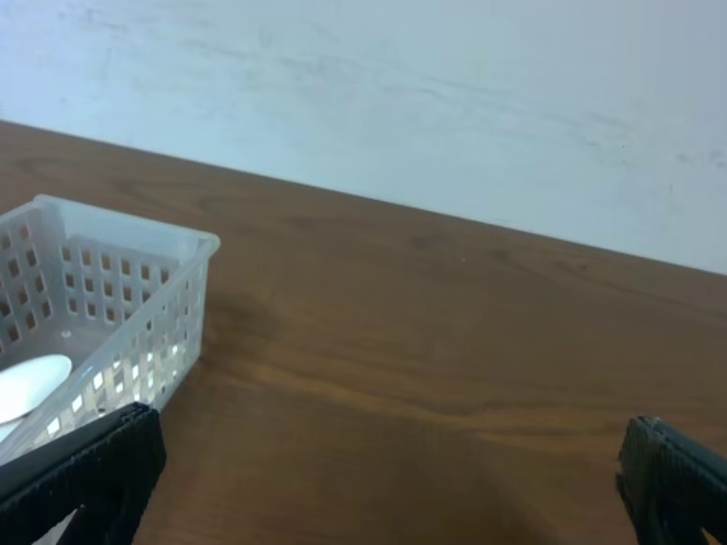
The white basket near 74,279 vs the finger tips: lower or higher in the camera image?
In the camera image, the white basket near 74,279 appears higher than the finger tips.
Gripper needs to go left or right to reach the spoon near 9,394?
Left, as far as I can tell.
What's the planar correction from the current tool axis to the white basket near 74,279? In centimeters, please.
Move the gripper 20.7 cm to the left and 6.8 cm down.
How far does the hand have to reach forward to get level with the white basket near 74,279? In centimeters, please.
21.6 cm more.
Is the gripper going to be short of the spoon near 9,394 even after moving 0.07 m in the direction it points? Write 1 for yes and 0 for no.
1
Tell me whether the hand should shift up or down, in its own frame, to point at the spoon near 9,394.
For pointing at the spoon near 9,394, the required vertical shift in the tool frame is down.
